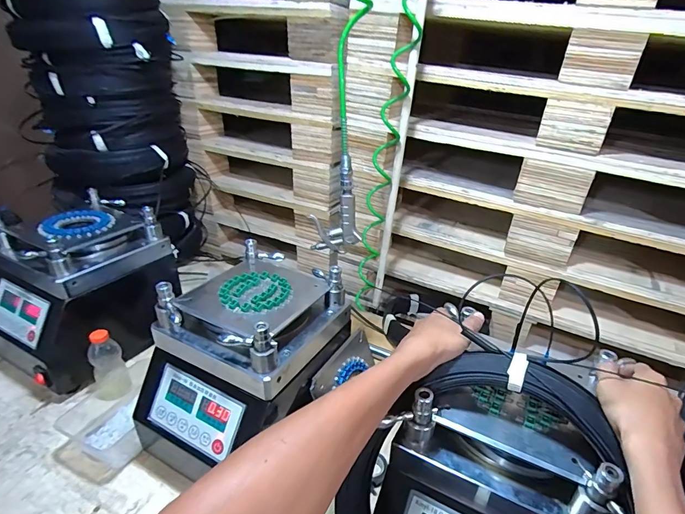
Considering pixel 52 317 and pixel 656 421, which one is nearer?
pixel 656 421

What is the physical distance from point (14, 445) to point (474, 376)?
2.488 feet

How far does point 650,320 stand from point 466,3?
33.38 inches

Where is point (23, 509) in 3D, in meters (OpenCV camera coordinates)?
(-0.459, 0.369, 0.589)

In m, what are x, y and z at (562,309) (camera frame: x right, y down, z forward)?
(0.556, 0.133, 0.922)

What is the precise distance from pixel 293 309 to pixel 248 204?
3.127 ft

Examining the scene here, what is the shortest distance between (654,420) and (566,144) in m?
0.59

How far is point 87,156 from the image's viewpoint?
0.99m

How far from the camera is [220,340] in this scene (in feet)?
1.68

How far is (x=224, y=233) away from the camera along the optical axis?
145.6cm

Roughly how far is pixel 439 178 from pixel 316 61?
1.351 ft

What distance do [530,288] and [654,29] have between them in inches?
20.72

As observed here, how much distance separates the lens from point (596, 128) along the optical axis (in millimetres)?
702

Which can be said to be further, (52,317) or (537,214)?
(537,214)

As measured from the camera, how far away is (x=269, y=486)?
23.3 cm

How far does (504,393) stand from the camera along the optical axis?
417 mm

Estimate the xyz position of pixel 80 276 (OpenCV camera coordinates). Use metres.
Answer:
(-0.455, 0.038, 0.725)

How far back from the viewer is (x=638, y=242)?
729mm

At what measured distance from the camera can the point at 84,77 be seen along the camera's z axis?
98.4 centimetres

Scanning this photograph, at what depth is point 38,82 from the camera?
100.7 cm

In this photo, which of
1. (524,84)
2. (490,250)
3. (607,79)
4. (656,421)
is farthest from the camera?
(490,250)

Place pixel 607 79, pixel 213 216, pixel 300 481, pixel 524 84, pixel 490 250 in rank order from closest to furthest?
pixel 300 481, pixel 607 79, pixel 524 84, pixel 490 250, pixel 213 216

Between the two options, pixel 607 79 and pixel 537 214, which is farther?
pixel 537 214
